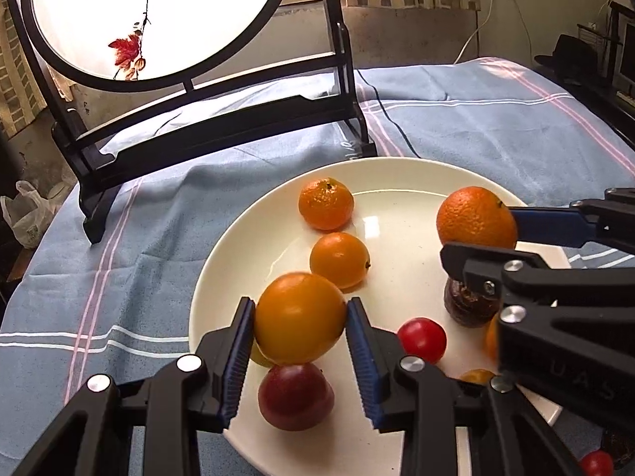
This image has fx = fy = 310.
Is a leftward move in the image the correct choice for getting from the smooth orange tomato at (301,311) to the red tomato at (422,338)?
no
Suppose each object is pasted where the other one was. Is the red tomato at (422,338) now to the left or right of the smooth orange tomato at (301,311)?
left
